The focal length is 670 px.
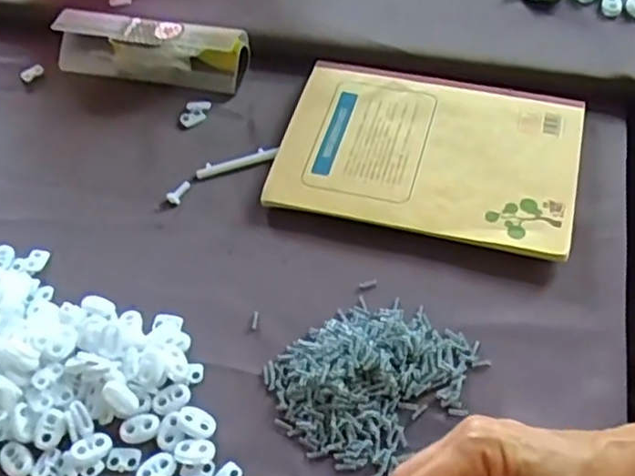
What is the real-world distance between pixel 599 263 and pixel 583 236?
0.022 m

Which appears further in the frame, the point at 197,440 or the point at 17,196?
the point at 17,196

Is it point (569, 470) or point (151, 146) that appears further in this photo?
point (151, 146)

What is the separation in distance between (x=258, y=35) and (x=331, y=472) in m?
0.358

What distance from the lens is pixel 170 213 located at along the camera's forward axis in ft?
1.576

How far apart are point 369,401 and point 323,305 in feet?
0.238

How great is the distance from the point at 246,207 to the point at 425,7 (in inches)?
9.75

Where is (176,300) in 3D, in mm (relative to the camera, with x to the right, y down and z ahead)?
(-91, 41, 435)

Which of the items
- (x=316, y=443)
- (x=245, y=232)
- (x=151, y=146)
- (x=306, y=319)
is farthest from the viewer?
(x=151, y=146)

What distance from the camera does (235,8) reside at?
58.9cm

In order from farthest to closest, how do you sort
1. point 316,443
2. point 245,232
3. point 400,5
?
1. point 400,5
2. point 245,232
3. point 316,443

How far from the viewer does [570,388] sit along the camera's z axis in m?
0.378

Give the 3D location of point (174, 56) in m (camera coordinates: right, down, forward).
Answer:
(-0.113, -0.143, 0.541)

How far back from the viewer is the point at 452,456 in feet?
0.986

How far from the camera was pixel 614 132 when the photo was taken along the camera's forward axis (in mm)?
491

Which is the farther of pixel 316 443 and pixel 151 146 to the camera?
pixel 151 146

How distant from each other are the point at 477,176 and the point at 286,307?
0.524ft

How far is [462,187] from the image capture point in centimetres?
45.4

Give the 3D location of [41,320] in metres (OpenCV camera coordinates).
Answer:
(-0.171, 0.052, 0.424)

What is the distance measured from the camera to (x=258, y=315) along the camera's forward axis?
1.396ft

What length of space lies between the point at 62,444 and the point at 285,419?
127 mm

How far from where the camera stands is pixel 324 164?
1.570 feet

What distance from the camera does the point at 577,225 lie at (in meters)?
0.433
